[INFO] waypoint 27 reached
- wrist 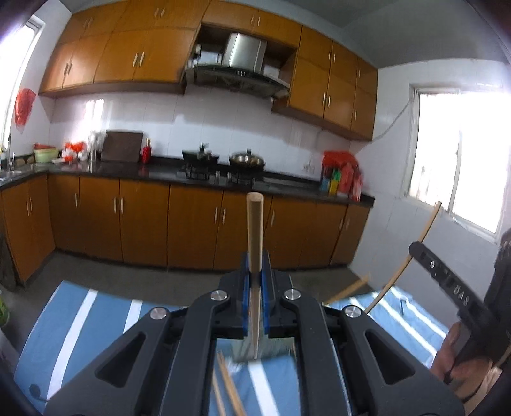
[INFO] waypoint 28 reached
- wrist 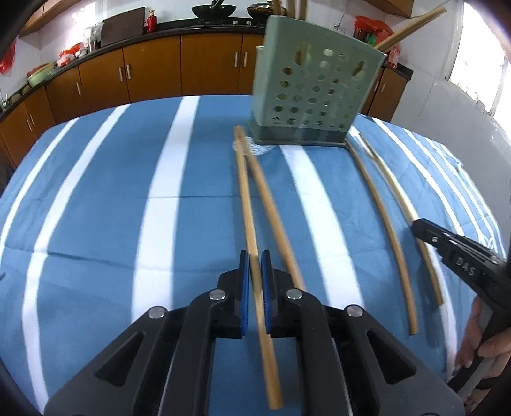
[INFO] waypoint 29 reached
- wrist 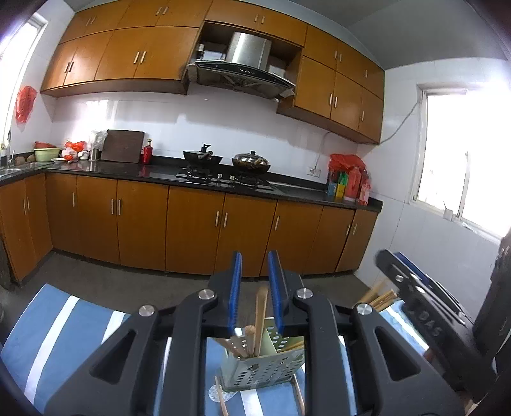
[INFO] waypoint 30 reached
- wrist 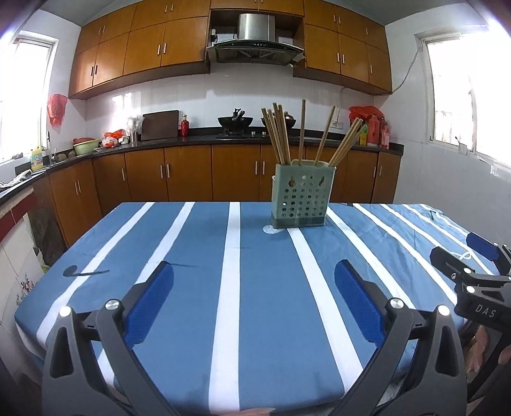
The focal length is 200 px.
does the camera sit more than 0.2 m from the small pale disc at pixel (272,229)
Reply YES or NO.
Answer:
YES
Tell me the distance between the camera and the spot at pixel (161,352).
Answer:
0.15 m
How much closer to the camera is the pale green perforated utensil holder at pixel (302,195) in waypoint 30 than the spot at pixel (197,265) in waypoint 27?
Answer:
1.06 m
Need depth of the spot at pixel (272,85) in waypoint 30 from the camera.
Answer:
1.77 m
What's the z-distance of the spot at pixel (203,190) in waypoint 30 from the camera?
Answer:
1.53 m
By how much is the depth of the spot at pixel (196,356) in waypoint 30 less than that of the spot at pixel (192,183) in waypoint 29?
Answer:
1.04 m
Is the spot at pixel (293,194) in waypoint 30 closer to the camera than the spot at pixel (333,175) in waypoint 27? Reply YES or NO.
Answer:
YES
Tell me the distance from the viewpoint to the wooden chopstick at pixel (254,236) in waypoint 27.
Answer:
0.09 m
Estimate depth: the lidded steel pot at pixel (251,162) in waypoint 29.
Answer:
1.46 m
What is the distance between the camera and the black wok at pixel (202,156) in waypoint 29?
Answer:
1.30 m
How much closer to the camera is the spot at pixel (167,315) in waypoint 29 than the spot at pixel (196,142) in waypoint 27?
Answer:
1.63 m
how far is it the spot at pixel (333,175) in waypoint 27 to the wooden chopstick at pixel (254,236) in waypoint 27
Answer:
2.20 m
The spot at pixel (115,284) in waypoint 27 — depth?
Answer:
1.08 m
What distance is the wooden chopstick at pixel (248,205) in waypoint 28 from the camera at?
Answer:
0.15 m
